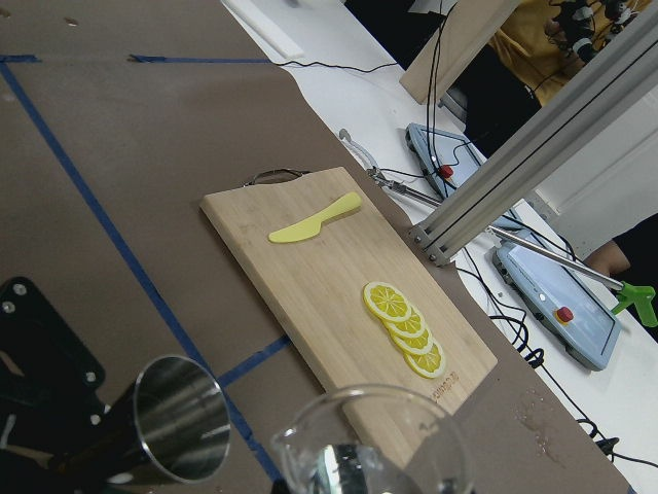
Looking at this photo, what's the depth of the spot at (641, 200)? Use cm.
217.0

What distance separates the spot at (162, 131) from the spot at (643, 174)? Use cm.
226.3

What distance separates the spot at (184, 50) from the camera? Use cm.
66.4

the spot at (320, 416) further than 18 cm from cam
Yes.

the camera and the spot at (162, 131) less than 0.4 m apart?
No.

